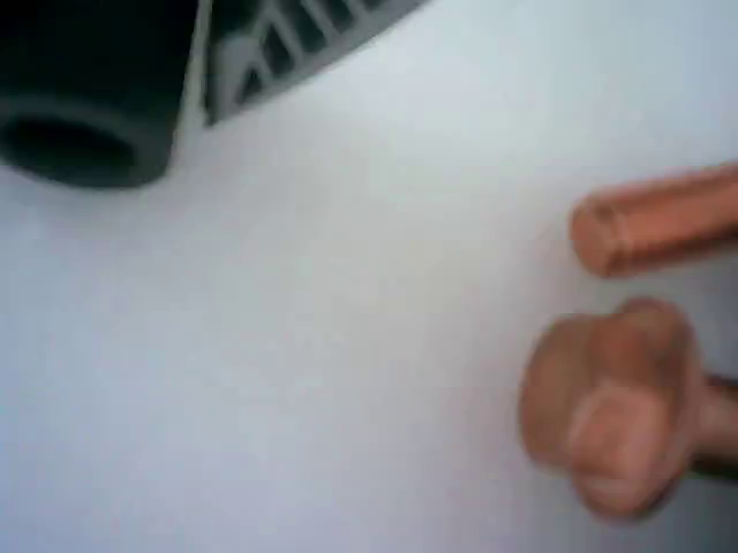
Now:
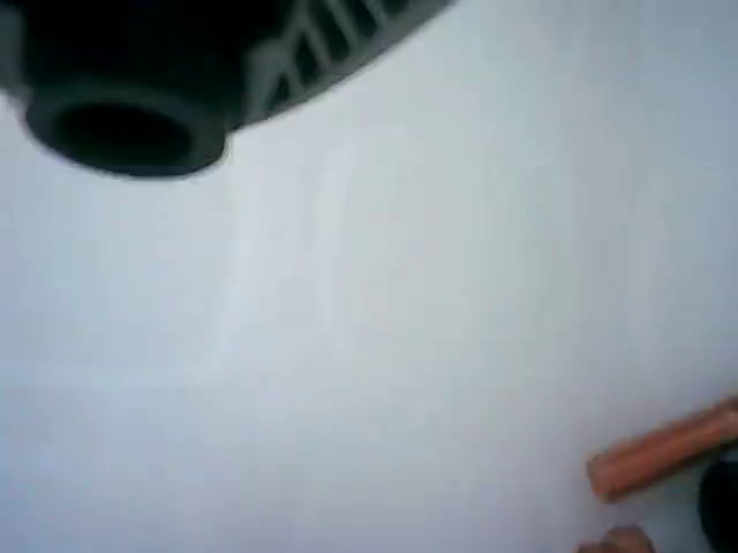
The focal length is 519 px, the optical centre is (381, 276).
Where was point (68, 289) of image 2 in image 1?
[25, 362]
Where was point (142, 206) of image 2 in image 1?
[154, 246]
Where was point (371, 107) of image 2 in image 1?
[563, 121]
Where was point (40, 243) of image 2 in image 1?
out of view
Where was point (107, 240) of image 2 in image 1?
[92, 293]
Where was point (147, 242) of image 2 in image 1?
[156, 303]
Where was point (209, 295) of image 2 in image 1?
[249, 395]
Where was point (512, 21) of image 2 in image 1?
out of view
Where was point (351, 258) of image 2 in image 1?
[484, 363]
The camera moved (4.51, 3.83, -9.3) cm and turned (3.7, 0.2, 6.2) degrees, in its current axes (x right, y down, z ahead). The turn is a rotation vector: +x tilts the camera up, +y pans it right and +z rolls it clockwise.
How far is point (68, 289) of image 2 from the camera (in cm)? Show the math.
Same point in image 1: (25, 362)
Lens distortion: small
Without the rotation = (25, 362) rotated by (-3.7, -0.2, -6.2) degrees = (30, 436)
Shift in y = 436 - 289 = 147 px
Pixels from centre = 436 - 276 = 160 px
Depth = (focal length × move down - pixels from centre × move ahead) / shift = (519 × 3.83 - 160 × (-9.3)) / 147 = (1987.77 - (-1488)) / 147 = 3475.77 / 147 = 23.6 cm
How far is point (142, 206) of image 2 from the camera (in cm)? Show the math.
Same point in image 1: (154, 246)
Lens distortion: small
Without the rotation = (154, 246) rotated by (-3.7, -0.2, -6.2) degrees = (152, 304)
Shift in y = 304 - 206 = 98 px
Pixels from centre = 304 - 276 = 28 px
Depth = (focal length × move down - pixels from centre × move ahead) / shift = (519 × 3.83 - 28 × (-9.3)) / 98 = (1987.77 - (-260.4)) / 98 = 2248.17 / 98 = 22.9 cm
